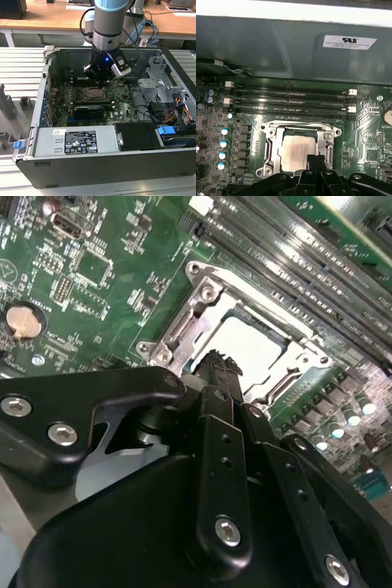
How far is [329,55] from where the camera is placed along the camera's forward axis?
0.120 meters

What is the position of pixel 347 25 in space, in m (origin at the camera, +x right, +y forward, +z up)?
(0.021, 0.061, 0.028)

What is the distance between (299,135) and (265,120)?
0.047 metres

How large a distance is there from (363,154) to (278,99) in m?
0.127

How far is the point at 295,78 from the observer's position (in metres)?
0.205

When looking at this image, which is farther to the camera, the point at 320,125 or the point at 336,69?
the point at 320,125

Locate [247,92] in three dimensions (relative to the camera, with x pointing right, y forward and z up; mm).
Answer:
(-58, 208, 7)

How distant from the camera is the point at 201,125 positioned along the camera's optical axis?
0.210 metres

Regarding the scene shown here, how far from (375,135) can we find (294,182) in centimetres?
13.5

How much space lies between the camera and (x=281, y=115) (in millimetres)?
205

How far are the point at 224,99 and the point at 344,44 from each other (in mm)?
150

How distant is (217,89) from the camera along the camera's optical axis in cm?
21.4

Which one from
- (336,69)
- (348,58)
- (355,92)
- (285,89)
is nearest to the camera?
(348,58)

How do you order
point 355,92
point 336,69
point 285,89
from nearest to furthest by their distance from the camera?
point 336,69 < point 355,92 < point 285,89

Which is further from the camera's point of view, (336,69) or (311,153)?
(311,153)

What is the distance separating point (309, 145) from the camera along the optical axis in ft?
0.630

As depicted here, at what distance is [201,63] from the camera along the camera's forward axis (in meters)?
0.170

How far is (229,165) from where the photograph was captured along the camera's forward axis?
20.3 centimetres

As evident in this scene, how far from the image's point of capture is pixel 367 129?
19.7 centimetres

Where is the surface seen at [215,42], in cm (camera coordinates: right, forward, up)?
(-5.6, 11.9, 4.0)

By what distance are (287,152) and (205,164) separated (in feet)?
0.337

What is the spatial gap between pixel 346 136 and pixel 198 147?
17.7 centimetres

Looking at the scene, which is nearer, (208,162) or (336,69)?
(336,69)
